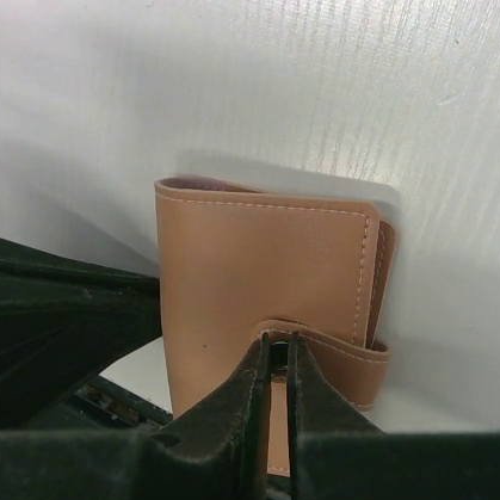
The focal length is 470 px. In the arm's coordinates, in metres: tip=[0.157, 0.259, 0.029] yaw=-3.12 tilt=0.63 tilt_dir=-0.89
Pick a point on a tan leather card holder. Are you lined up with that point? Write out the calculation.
Tan leather card holder: pixel (253, 261)
Where the gripper would land if it went straight down: (303, 326)
Gap right in the picture: about -0.009 m
Gap up in the picture: about 0.028 m
Picture right, in the arm's axes = (cos(yaw), sin(yaw)) = (cos(-3.12), sin(-3.12)) = (-1.000, -0.022)
Picture up, in the arm's axes = (-sin(yaw), cos(yaw)) = (0.022, -1.000)
Move = gap right * picture right + gap up * picture up = -0.009 * (-1.000, -0.022) + 0.028 * (0.022, -1.000) = (0.010, -0.028) m
New position = tip + move = (0.157, 0.259) + (0.010, -0.028) = (0.167, 0.231) m
Distance to move = sqrt(0.010^2 + (-0.028)^2) = 0.030 m
Lined up (within 0.02 m)? 0.030 >= 0.02, so no
